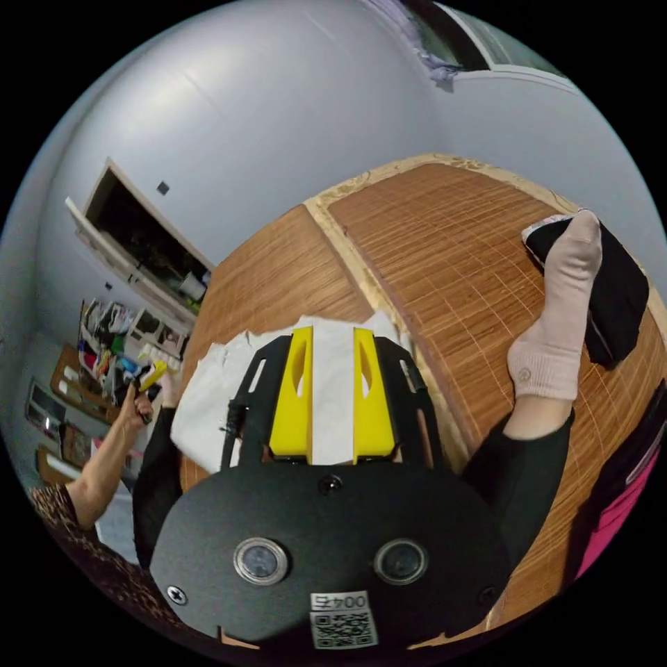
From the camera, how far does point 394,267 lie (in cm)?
54.5

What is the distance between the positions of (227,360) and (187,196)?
213.1 cm

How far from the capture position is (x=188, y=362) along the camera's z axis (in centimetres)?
87.2

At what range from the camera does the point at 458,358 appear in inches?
13.60

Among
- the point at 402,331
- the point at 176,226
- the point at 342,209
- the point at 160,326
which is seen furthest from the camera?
the point at 160,326

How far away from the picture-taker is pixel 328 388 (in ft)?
1.362

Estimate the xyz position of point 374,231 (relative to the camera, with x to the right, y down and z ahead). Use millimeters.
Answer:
(162, -435, 699)

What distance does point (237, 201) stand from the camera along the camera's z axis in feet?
5.068

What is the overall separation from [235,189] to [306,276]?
1.679 m

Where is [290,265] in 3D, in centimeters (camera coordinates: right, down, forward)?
(-20.4, -34.5, 84.5)

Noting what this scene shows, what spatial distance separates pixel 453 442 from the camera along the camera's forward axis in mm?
279

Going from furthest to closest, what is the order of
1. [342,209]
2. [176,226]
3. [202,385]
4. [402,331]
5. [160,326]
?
[160,326]
[176,226]
[342,209]
[202,385]
[402,331]

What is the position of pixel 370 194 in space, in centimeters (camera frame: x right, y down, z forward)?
(21.1, -84.2, 93.2)

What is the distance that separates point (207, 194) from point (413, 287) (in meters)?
2.268

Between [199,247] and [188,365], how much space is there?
75.40 inches

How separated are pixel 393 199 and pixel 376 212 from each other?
0.149m

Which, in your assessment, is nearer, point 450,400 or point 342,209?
point 450,400

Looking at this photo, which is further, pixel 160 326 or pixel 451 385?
pixel 160 326

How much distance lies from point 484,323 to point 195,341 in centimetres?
127.6

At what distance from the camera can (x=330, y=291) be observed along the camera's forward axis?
61.8 cm

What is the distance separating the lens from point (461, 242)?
48.3cm

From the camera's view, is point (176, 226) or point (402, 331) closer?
point (402, 331)

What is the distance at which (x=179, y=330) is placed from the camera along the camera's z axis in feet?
9.134
